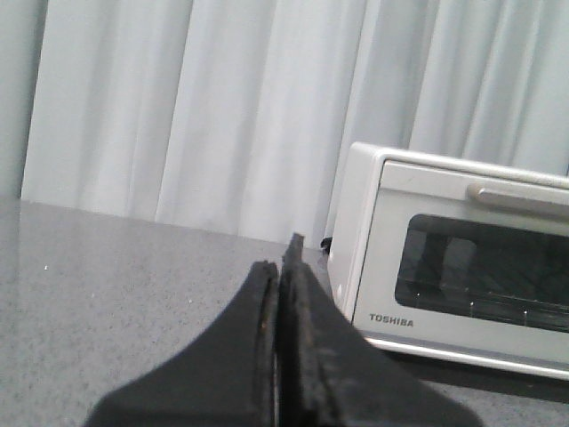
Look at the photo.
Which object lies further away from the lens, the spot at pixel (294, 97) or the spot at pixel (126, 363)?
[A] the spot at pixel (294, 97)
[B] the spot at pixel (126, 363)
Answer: [A]
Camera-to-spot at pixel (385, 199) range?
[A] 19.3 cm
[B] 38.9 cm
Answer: [B]
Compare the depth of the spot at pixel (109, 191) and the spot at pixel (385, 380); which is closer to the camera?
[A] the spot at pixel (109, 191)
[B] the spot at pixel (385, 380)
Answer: [B]
